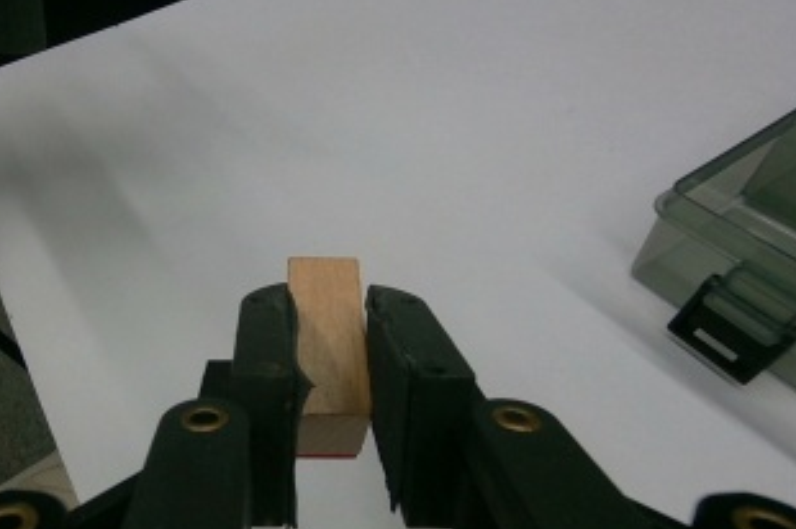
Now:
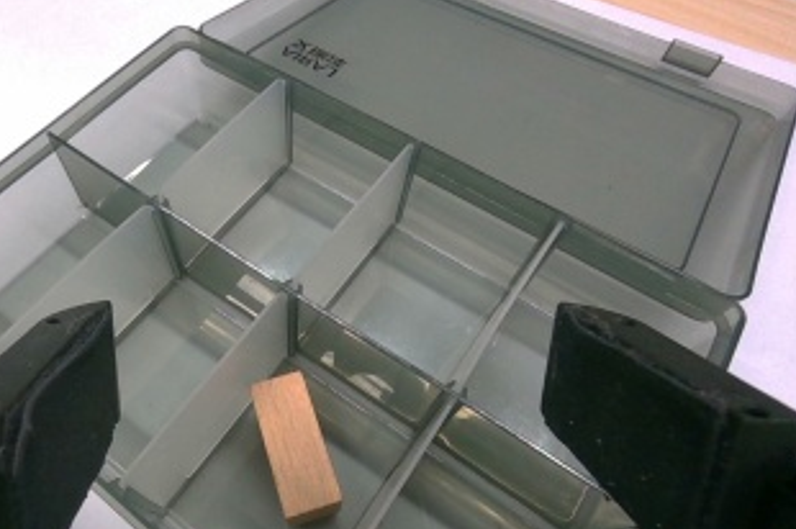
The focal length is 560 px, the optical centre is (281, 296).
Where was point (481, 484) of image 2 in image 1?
out of view
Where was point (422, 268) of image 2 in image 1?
out of view
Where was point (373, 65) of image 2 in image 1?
out of view
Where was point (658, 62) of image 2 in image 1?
out of view
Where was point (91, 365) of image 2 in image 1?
on the gripper
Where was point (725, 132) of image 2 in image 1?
out of view
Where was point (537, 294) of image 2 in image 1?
out of view
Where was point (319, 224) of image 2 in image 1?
out of view
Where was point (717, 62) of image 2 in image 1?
out of view
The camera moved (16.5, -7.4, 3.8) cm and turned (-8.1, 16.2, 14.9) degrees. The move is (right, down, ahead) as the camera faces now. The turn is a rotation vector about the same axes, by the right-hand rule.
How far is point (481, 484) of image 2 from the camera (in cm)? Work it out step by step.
In image 1: out of view, so can't triangulate
Estimated depth ~ 15.9 cm
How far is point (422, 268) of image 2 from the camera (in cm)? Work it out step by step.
In image 1: out of view, so can't triangulate
Estimated depth ~ 19.4 cm
